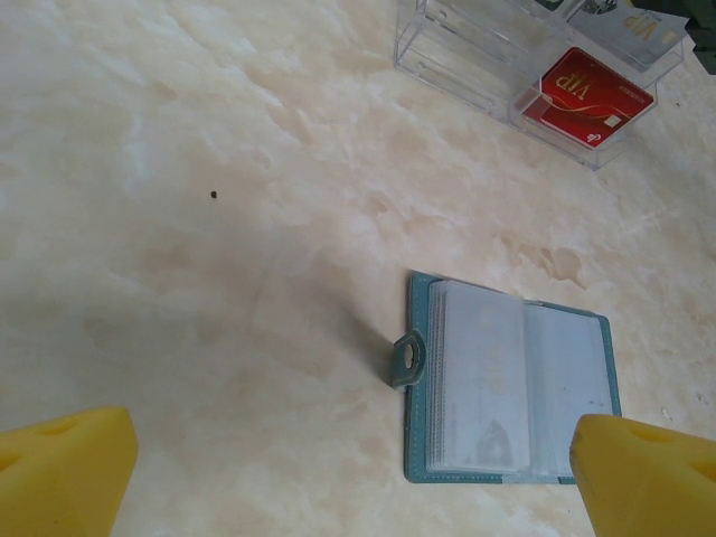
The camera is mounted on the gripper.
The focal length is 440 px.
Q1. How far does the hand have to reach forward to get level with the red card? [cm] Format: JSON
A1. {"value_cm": 26.3}

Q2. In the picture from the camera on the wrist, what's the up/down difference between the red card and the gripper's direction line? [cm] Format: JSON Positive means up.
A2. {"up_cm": 4.9}

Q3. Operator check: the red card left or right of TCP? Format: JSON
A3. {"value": "right"}

